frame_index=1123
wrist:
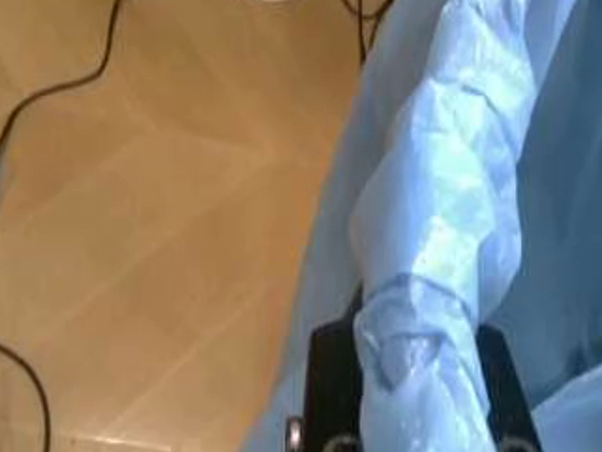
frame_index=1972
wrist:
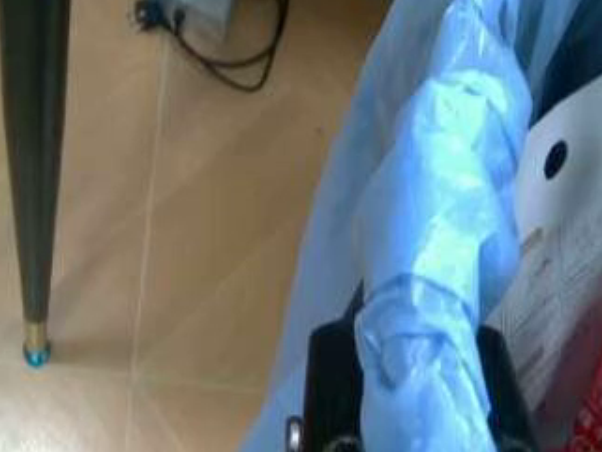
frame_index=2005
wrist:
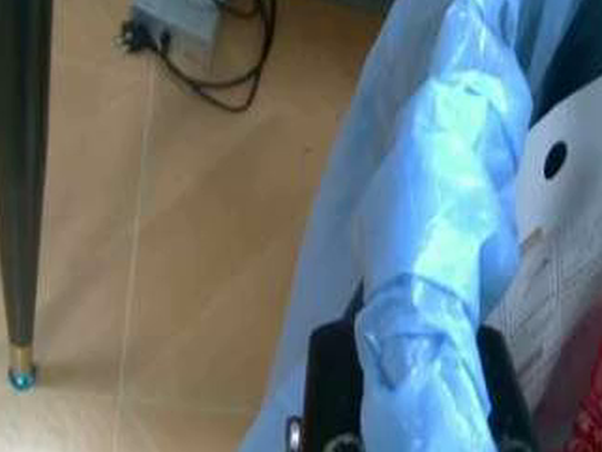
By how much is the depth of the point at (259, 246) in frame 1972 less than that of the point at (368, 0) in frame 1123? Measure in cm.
27.3 cm
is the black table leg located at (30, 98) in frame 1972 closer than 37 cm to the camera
no
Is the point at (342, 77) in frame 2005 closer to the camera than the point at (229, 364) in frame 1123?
no
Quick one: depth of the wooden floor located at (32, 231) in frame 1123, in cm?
around 92.1 cm
